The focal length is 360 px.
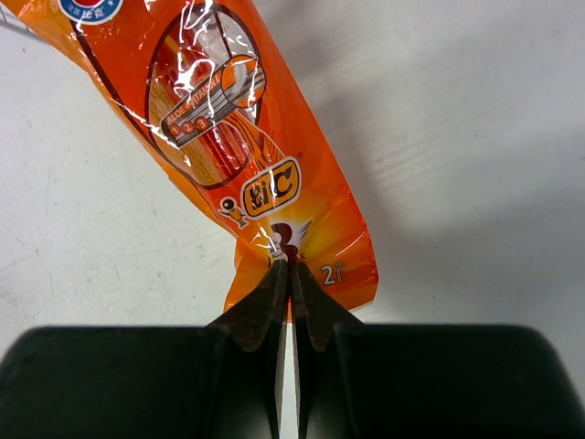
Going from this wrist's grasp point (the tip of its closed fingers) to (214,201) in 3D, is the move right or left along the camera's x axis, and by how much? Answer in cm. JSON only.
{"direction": "left", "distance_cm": 2.6}

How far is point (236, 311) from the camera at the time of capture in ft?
0.296

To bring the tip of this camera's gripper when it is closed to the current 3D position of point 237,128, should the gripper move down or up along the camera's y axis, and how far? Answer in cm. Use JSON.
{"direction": "up", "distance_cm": 5.0}

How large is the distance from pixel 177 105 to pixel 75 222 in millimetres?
177

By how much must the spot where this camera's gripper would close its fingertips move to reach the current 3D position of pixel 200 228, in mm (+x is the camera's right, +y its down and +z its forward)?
(-51, -13, 67)

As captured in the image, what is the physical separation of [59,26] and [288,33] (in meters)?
0.108

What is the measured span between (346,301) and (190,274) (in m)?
0.113

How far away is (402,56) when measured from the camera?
16.8cm

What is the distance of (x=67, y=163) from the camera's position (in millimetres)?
252

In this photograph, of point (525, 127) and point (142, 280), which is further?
point (142, 280)

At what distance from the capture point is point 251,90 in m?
0.124

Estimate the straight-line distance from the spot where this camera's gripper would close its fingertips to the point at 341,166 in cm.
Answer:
6.3

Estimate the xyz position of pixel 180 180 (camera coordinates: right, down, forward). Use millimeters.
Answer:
(-42, -14, 136)

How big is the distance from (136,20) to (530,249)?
0.179 metres

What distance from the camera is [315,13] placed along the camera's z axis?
181mm

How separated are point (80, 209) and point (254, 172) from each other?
0.180 metres

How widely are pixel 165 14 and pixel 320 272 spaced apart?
10.6 centimetres

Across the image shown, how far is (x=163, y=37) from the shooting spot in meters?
0.118

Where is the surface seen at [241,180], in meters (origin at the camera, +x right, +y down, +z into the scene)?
(-0.018, -0.014, 0.133)

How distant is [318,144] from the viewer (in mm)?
138

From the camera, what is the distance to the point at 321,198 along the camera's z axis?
139 mm

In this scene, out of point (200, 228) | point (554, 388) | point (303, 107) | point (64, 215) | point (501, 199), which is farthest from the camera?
point (64, 215)

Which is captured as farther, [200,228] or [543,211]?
[200,228]

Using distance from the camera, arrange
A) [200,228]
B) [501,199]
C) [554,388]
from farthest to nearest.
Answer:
[200,228] > [501,199] > [554,388]

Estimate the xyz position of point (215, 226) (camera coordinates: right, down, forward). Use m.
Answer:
(-0.044, 0.005, 0.213)

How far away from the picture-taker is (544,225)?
0.154 metres

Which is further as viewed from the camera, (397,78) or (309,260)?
(397,78)
